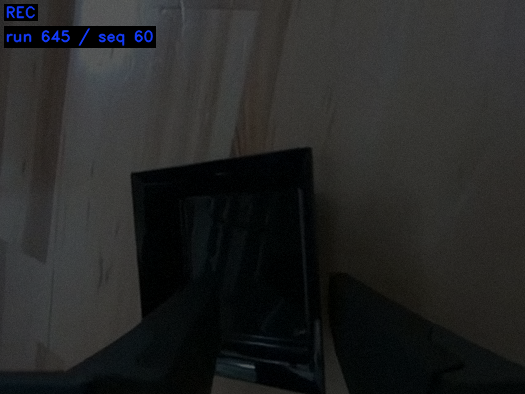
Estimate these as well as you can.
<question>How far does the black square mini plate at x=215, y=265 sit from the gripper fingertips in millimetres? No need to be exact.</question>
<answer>About 20 mm.</answer>
